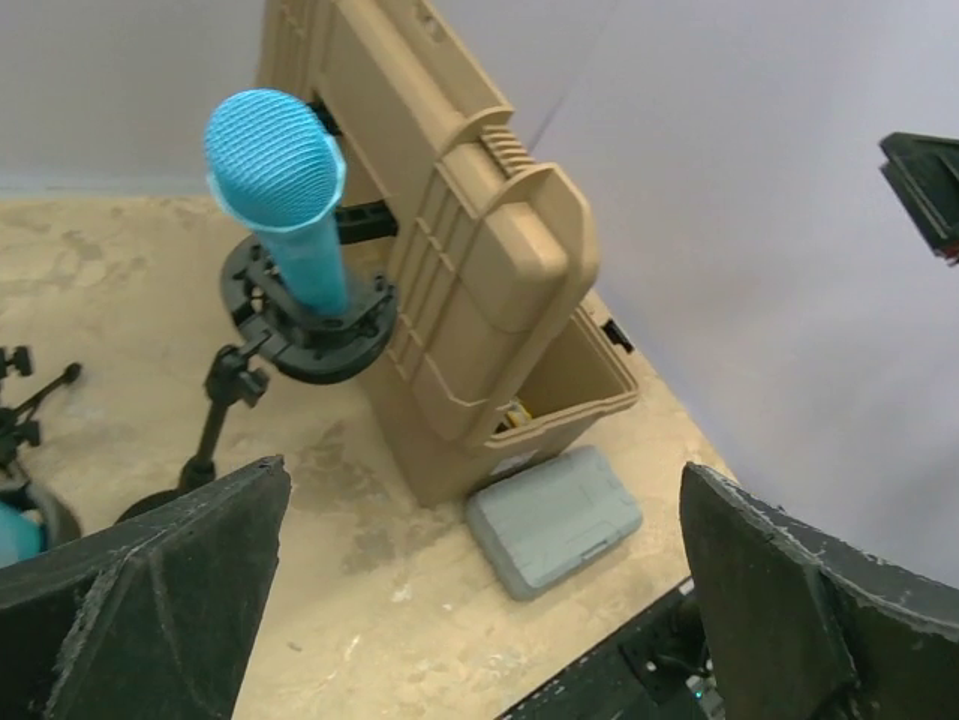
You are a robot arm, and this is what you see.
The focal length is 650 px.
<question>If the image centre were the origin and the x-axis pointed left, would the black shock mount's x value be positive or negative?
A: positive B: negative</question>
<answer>A</answer>
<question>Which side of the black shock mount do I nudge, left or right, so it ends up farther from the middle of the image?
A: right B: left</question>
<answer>A</answer>
